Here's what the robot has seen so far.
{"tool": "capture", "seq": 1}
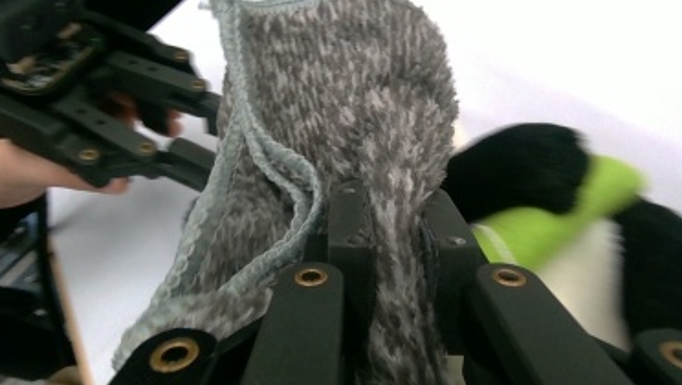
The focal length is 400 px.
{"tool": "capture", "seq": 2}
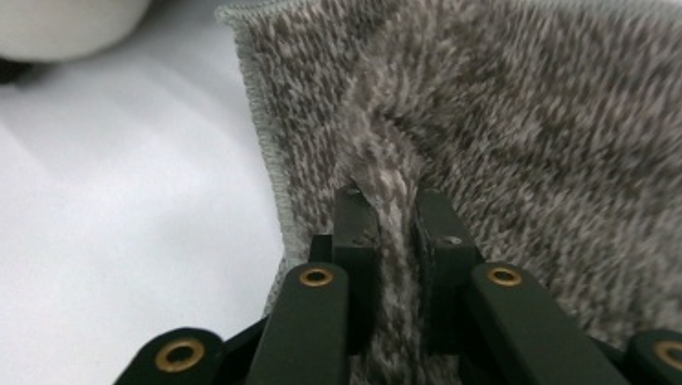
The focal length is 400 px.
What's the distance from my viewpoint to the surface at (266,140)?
14.1 cm
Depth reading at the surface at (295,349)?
5.5 cm
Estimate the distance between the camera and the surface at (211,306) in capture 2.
14.1 cm
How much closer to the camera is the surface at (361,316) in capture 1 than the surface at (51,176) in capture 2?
10.2 cm
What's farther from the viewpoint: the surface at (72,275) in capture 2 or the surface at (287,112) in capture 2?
The surface at (72,275) in capture 2
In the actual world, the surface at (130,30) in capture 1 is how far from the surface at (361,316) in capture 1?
19.7 cm
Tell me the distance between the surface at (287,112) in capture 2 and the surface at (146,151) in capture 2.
7.3 cm
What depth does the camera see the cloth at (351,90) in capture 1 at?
13.5 cm
